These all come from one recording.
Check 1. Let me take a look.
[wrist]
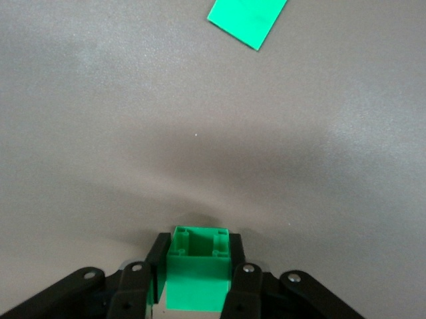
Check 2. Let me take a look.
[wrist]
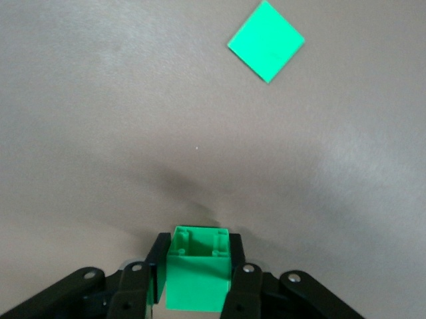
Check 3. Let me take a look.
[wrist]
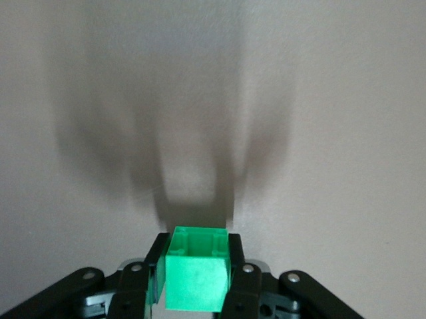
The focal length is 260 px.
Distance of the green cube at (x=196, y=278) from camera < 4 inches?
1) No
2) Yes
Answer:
1) No
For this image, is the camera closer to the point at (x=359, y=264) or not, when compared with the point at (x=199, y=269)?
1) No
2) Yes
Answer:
1) No
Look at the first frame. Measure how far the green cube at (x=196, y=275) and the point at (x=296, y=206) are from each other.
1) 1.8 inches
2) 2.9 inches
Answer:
2) 2.9 inches
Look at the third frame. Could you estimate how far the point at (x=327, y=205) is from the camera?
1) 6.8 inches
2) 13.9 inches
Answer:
1) 6.8 inches
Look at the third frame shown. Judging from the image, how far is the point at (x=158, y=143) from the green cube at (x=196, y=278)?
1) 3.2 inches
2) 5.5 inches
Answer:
1) 3.2 inches
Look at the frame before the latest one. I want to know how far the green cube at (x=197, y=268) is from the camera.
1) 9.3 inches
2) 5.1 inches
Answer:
2) 5.1 inches
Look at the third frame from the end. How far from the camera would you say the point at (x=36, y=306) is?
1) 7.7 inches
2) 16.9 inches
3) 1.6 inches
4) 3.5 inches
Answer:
4) 3.5 inches
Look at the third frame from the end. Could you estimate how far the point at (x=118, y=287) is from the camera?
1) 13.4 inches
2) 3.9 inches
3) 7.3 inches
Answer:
2) 3.9 inches
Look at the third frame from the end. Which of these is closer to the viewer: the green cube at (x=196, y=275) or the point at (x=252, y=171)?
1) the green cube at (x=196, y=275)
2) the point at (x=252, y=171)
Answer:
1) the green cube at (x=196, y=275)
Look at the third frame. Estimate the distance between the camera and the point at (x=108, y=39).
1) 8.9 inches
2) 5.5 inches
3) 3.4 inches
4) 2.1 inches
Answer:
2) 5.5 inches
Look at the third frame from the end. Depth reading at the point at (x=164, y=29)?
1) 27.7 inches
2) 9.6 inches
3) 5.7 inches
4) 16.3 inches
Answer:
3) 5.7 inches
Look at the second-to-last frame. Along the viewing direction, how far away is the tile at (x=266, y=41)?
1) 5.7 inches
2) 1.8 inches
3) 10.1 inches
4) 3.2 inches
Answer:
1) 5.7 inches
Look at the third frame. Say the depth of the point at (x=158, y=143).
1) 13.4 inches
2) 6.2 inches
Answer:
2) 6.2 inches
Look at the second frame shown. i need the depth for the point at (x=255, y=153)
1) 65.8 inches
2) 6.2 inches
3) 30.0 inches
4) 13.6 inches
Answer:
2) 6.2 inches
